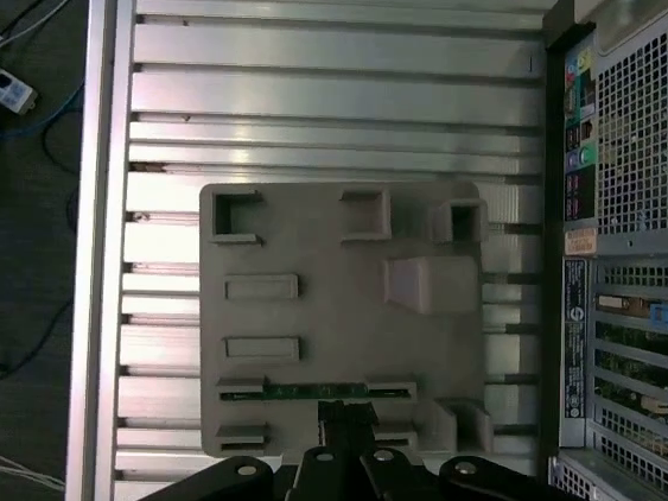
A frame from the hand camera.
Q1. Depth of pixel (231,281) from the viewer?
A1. The camera is 34.8cm from pixel (231,281).

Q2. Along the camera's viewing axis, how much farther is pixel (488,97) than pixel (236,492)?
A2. Looks like 27.9cm.

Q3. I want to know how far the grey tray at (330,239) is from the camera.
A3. 36.2cm.

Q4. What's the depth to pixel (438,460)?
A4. Close to 36.5cm.

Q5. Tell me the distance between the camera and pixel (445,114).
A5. The depth is 37.8cm.

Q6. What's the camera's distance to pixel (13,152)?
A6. Roughly 115.1cm from the viewpoint.

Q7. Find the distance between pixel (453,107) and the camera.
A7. 37.8cm from the camera.

